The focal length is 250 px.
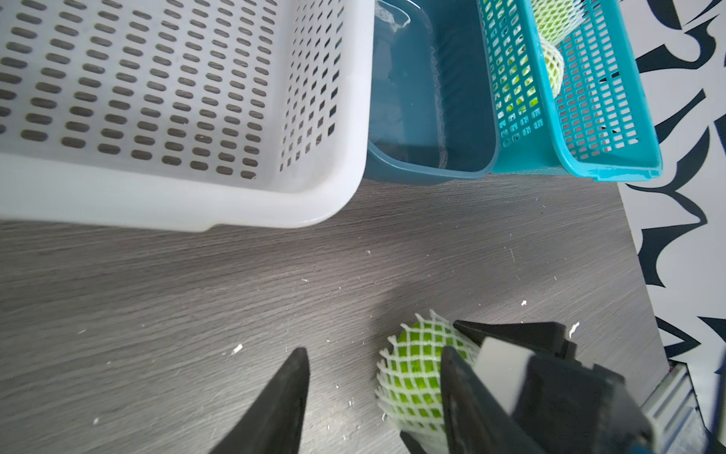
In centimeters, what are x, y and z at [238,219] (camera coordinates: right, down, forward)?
(-5.0, 0.0, 9.7)

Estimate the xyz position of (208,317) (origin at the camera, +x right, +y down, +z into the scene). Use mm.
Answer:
(-108, 63, 170)

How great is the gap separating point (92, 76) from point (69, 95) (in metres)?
0.018

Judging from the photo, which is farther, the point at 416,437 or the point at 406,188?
the point at 406,188

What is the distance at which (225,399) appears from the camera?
0.548 feet

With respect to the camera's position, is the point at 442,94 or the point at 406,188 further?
the point at 442,94

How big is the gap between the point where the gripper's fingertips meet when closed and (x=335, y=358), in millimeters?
124

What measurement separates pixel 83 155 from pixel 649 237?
839mm

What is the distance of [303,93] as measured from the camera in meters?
0.177

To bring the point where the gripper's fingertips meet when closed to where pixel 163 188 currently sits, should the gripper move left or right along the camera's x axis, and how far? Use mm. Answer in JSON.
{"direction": "left", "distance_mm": 71}

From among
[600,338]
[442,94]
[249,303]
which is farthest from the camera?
[600,338]

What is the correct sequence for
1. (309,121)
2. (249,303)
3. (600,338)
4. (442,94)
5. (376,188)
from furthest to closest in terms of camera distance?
(600,338) → (442,94) → (376,188) → (249,303) → (309,121)

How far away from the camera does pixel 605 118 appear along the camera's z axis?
37.5 cm

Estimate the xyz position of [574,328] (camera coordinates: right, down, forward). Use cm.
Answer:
(29.2, 14.7, 36.0)

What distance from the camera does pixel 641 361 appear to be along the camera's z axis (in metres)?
0.431

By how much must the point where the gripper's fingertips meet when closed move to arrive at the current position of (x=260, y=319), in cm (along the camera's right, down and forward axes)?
(-7.9, 1.8, 8.9)

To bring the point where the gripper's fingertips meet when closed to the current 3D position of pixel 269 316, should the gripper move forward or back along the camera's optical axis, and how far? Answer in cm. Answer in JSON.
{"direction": "forward", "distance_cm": 9.2}

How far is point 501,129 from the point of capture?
0.273 meters

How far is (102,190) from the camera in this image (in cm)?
8.0

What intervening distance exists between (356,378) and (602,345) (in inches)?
16.02

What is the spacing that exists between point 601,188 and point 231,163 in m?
0.614

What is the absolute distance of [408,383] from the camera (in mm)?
176

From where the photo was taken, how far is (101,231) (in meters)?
0.154

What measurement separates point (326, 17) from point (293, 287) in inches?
7.12

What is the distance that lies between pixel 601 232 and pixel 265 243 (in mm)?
551

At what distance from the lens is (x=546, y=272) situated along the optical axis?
0.352 metres
